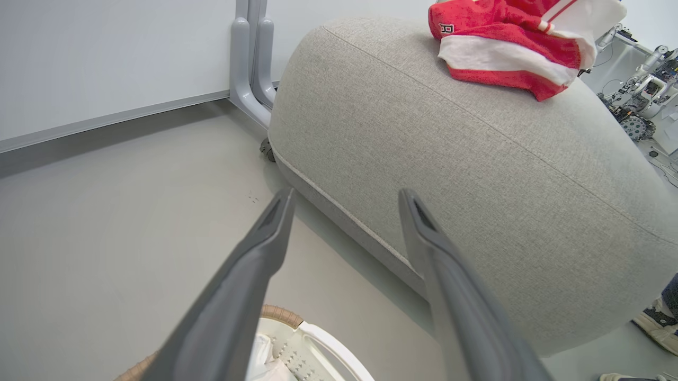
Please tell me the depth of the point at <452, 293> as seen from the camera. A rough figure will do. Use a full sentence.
The estimated depth of the point at <452, 293> from the camera is 6 cm.
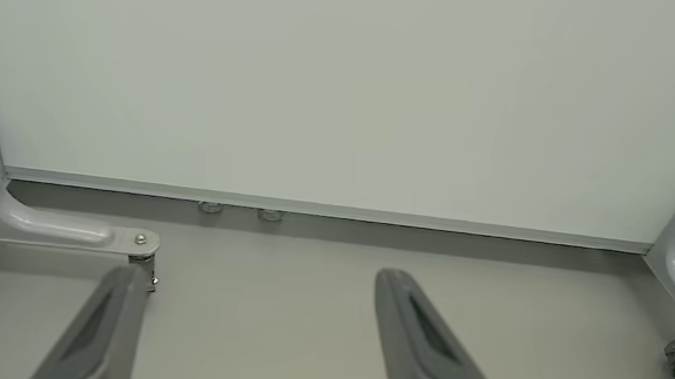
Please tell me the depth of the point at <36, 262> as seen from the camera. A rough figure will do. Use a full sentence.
The estimated depth of the point at <36, 262> from the camera is 70 cm.
